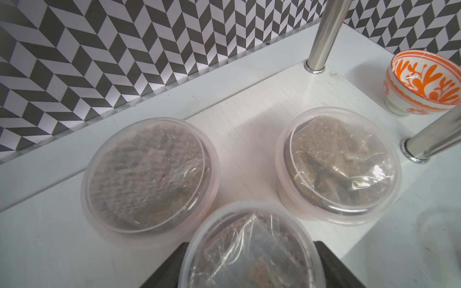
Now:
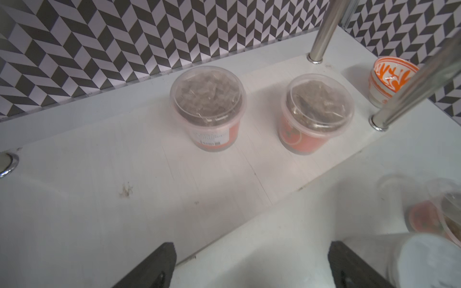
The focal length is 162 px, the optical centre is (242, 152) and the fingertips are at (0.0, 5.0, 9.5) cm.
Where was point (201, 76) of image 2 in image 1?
[142, 138]
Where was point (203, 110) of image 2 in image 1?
[144, 202]
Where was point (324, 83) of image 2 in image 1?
[342, 120]
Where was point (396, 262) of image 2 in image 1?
out of view
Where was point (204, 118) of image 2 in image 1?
[142, 224]
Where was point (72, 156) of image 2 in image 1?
out of view
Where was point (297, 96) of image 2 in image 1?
[301, 152]
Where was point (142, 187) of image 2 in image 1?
out of view
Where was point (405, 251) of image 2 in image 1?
out of view
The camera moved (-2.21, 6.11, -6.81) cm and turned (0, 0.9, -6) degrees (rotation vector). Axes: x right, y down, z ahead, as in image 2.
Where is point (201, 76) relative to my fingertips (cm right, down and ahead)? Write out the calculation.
Same point in image 1: (142, 138)
Lens distortion: small
With the camera's turn undone = (142, 138) rotated by (0, -0.9, 6) degrees = (140, 127)
Disparity in x = 140 - 201 = -61 px
Pixels from centre = 140 - 242 = -102 px
Depth = (focal length * move right - pixels from centre * move ahead) / disparity = (162 * (-2.21) - (-102) * (-6.81)) / (-61) = (-358.02 - 694.62) / (-61) = -1052.64 / (-61) = 17.3 cm
Right of the camera: about -4.4 cm
Down from the camera: about -7.6 cm
From the fingertips = (right, down, depth) - fingertips = (-4.4, -7.6, 17.3) - (0.0, 5.0, 9.5) = (-4.4, -12.6, 7.8) cm
Between the fingers? no
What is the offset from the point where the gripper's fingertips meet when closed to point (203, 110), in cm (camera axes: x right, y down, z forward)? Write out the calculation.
Same point in image 1: (144, 202)
Lens distortion: small
With the camera's turn undone = (144, 202) rotated by (0, -0.9, 6) degrees = (136, 192)
Disparity in y = 192 - 110 = 82 px
Pixels from centre = 192 - 152 = 40 px
Depth = (focal length * move down - pixels from centre * move ahead) / disparity = (162 * 6.11 - 40 * (-6.81)) / 82 = (989.82 - (-272.4)) / 82 = 1262.22 / 82 = 15.4 cm
Right of the camera: about -3.8 cm
Down from the camera: about -3.8 cm
From the fingertips = (right, down, depth) - fingertips = (-3.8, -3.8, 15.4) - (0.0, 5.0, 9.5) = (-3.8, -8.8, 5.9) cm
Between the fingers? no
